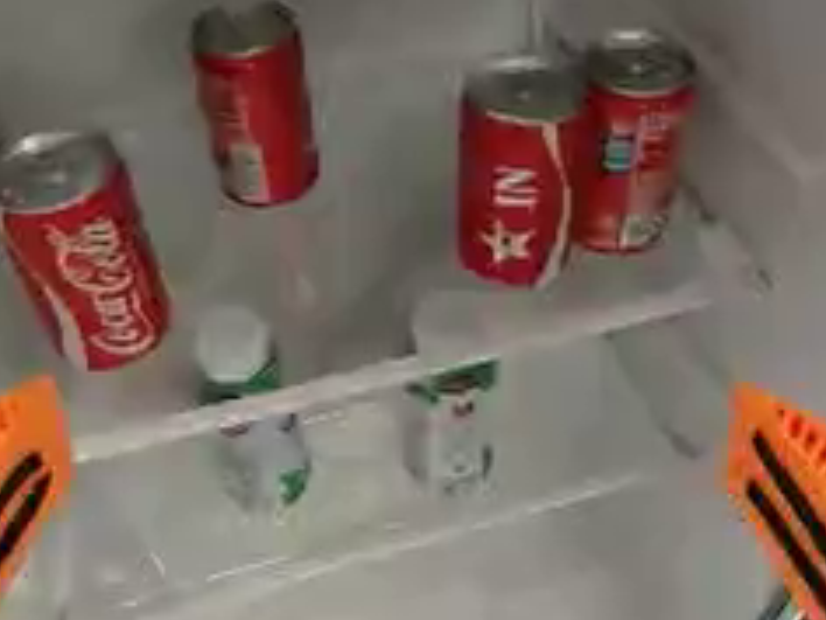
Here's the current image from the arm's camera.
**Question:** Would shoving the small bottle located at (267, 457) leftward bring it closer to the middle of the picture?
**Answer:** no

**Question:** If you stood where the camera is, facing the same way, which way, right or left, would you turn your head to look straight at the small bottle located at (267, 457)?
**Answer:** left

